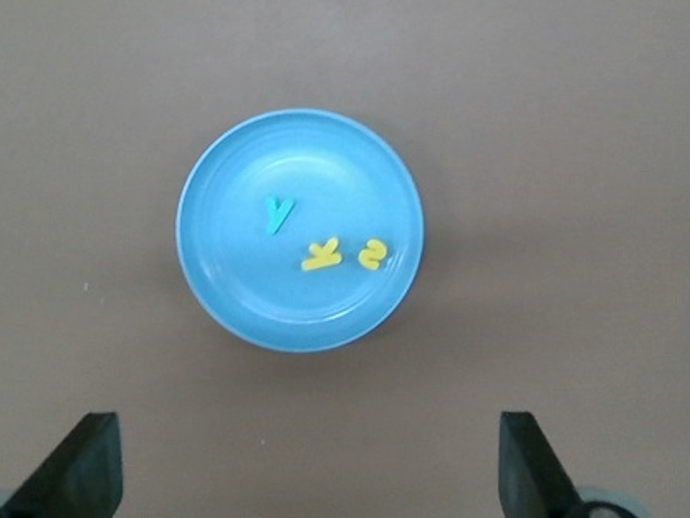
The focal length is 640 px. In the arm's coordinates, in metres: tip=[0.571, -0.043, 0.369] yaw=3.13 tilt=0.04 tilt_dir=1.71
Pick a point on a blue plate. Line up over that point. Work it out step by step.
Blue plate: pixel (234, 268)
Going straight down, the gripper lands at: (337, 203)
Error right in the picture ≈ -0.087 m
Error up in the picture ≈ -0.052 m
Picture right, in the arm's axes = (cos(yaw), sin(yaw)) = (cos(3.13), sin(3.13)) = (-1.000, 0.012)
Picture up, in the arm's axes = (-sin(yaw), cos(yaw)) = (-0.012, -1.000)
Move = error right × picture right + error up × picture up = -0.087 × (-1.000, 0.012) + (-0.052) × (-0.012, -1.000) = (0.088, 0.051) m
Target = tip + move = (0.571, -0.043) + (0.088, 0.051) = (0.659, 0.008) m
Distance to move = √(0.088² + 0.051²) = 0.102 m
Lined up to begin with (within 0.02 m)? 0.102 ≥ 0.02, so no
